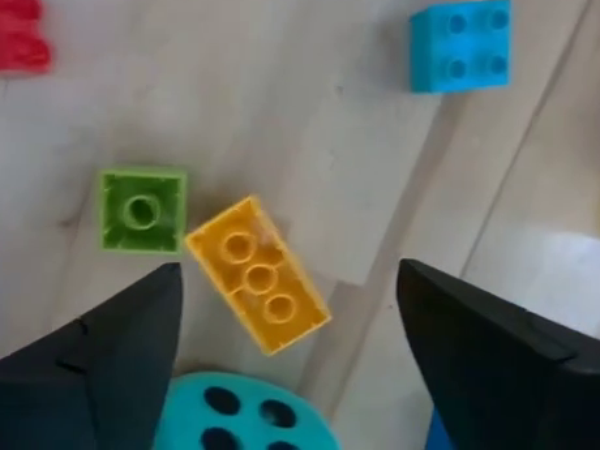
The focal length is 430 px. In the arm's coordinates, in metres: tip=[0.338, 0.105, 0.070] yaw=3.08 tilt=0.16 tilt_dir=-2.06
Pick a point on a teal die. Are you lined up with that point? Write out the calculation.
Teal die: at (234, 418)
Going straight down, the gripper lands at: (276, 231)
Error right in the image ≈ -0.016 m
Error up in the image ≈ -0.074 m
Image right, in the arm's axes = (cos(yaw), sin(yaw)) = (cos(3.08), sin(3.08)) = (-0.998, 0.062)
Image up, in the arm's axes = (-sin(yaw), cos(yaw)) = (-0.062, -0.998)
Move = error right × image right + error up × image up = -0.016 × (-0.998, 0.062) + (-0.074) × (-0.062, -0.998) = (0.021, 0.073) m
New position = tip + move = (0.338, 0.105) + (0.021, 0.073) = (0.359, 0.178) m
Length of the move = √(0.021² + 0.073²) = 0.076 m
Lined up (within 0.02 m)? 0.076 ≥ 0.02, so no
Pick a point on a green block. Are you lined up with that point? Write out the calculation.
Green block: at (142, 209)
Going straight down, the gripper lands at: (276, 231)
Error right in the image ≈ -0.051 m
Error up in the image ≈ 0.009 m
Image right, in the arm's axes = (cos(yaw), sin(yaw)) = (cos(3.08), sin(3.08)) = (-0.998, 0.062)
Image up, in the arm's axes = (-sin(yaw), cos(yaw)) = (-0.062, -0.998)
Move = error right × image right + error up × image up = -0.051 × (-0.998, 0.062) + 0.009 × (-0.062, -0.998) = (0.050, -0.012) m
New position = tip + move = (0.338, 0.105) + (0.050, -0.012) = (0.388, 0.093) m
Length of the move = √(0.050² + (-0.012)²) = 0.051 m
Lined up (within 0.02 m)? 0.051 ≥ 0.02, so no
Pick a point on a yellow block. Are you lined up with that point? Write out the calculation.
Yellow block: at (260, 291)
Going straight down, the gripper lands at: (276, 231)
Error right in the image ≈ -0.007 m
Error up in the image ≈ -0.024 m
Image right, in the arm's axes = (cos(yaw), sin(yaw)) = (cos(3.08), sin(3.08)) = (-0.998, 0.062)
Image up, in the arm's axes = (-sin(yaw), cos(yaw)) = (-0.062, -0.998)
Move = error right × image right + error up × image up = -0.007 × (-0.998, 0.062) + (-0.024) × (-0.062, -0.998) = (0.008, 0.024) m
New position = tip + move = (0.338, 0.105) + (0.008, 0.024) = (0.346, 0.129) m
Length of the move = √(0.008² + 0.024²) = 0.025 m
Lined up (within 0.02 m)? 0.025 ≥ 0.02, so no
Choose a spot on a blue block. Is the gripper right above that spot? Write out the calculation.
Blue block: at (458, 45)
Going straight down, the gripper lands at: (276, 231)
Error right in the image ≈ 0.067 m
Error up in the image ≈ 0.070 m
Image right, in the arm's axes = (cos(yaw), sin(yaw)) = (cos(3.08), sin(3.08)) = (-0.998, 0.062)
Image up, in the arm's axes = (-sin(yaw), cos(yaw)) = (-0.062, -0.998)
Move = error right × image right + error up × image up = 0.067 × (-0.998, 0.062) + 0.070 × (-0.062, -0.998) = (-0.071, -0.066) m
New position = tip + move = (0.338, 0.105) + (-0.071, -0.066) = (0.267, 0.039) m
Length of the move = √((-0.071)² + (-0.066)²) = 0.097 m
Lined up (within 0.02 m)? 0.097 ≥ 0.02, so no
